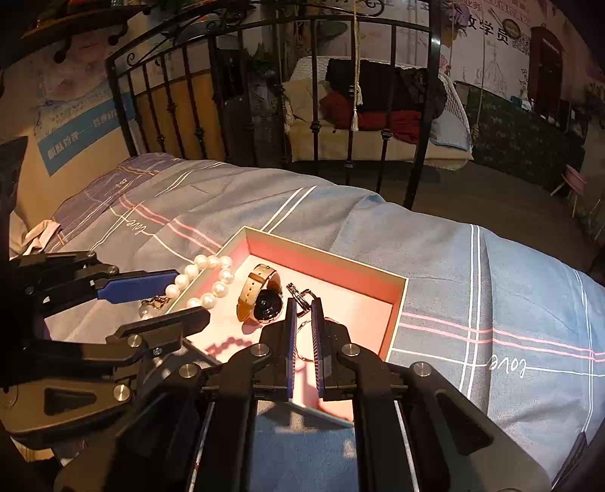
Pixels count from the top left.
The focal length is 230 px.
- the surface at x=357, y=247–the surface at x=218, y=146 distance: 29.2 inches
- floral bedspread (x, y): No floral bedspread visible
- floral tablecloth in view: No
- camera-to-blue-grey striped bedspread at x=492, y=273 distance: 9.8 inches
